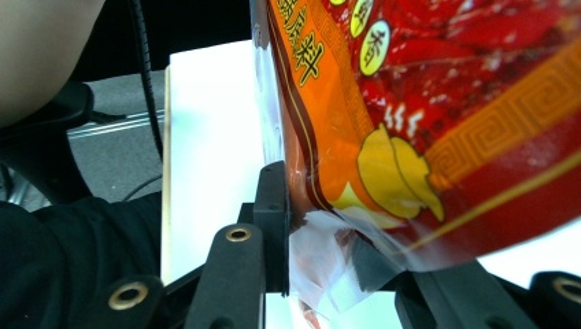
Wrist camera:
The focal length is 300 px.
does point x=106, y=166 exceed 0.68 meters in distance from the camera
Yes
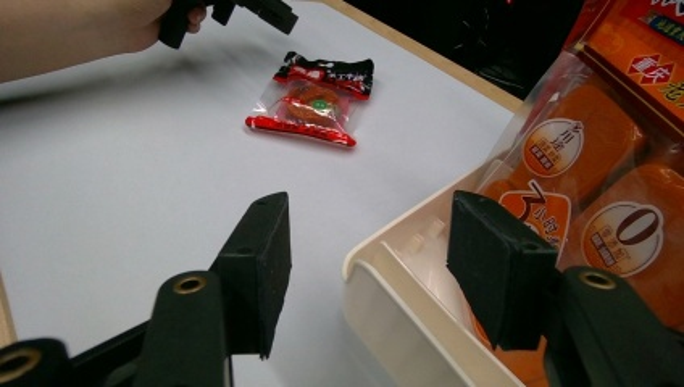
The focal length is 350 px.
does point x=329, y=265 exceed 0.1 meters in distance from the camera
Yes
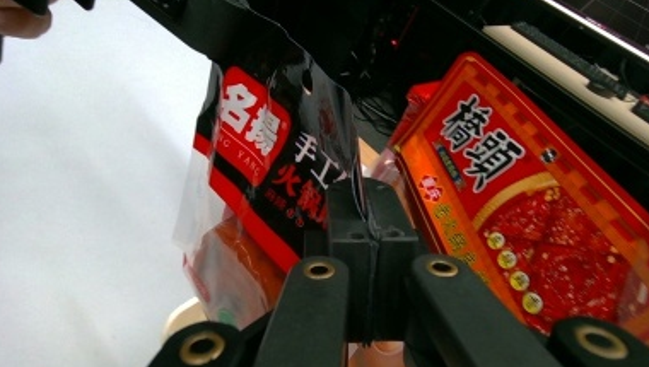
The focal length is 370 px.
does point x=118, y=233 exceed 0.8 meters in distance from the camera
No
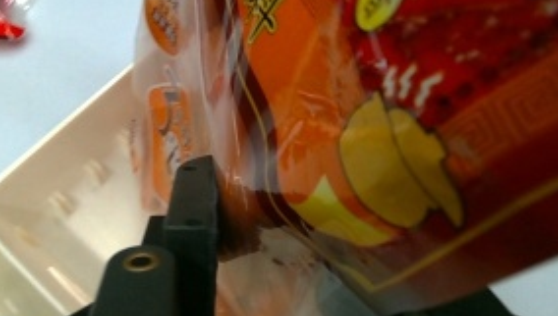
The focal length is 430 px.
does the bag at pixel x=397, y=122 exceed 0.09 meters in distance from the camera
No
